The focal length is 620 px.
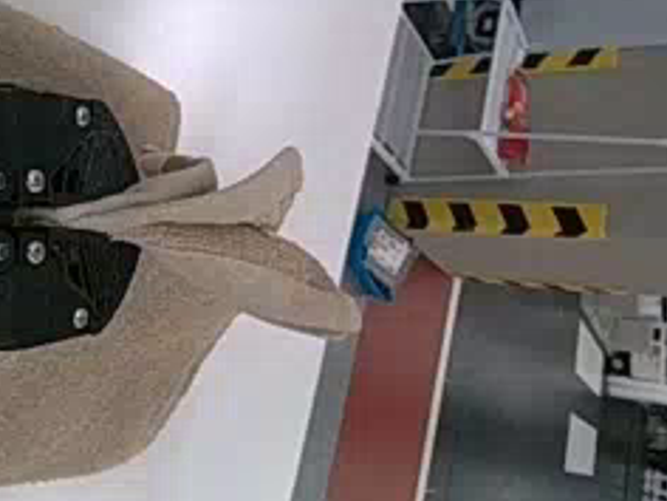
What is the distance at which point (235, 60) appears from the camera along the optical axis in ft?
1.379

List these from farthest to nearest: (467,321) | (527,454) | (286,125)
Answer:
(527,454) → (467,321) → (286,125)

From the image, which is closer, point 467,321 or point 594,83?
point 594,83

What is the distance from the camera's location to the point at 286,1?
1.519 feet

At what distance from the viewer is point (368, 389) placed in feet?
8.165

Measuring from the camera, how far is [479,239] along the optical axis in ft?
7.639

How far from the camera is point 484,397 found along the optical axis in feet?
12.097

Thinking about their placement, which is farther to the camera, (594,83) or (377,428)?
(377,428)

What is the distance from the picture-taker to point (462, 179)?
2.226m

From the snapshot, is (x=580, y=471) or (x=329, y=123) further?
(x=580, y=471)

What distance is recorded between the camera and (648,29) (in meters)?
2.075

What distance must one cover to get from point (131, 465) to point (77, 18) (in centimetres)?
25.3

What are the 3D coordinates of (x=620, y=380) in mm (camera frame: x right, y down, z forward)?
(3824, 1727, 8177)

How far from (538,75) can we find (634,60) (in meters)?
0.335

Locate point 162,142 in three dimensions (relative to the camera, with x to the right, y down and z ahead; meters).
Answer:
(-0.100, -0.063, 0.357)

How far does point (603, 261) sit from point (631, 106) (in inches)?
22.51

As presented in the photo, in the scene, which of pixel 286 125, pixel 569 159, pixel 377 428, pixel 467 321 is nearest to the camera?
pixel 286 125

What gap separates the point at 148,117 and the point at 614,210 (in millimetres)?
1924

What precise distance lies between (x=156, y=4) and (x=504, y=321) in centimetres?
383.3

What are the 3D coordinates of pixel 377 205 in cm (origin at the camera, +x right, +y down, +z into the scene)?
(16.7, -17.5, 233.6)

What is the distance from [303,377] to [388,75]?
6.015ft

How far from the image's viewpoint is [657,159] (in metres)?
1.948

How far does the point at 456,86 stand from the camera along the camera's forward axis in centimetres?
240.3
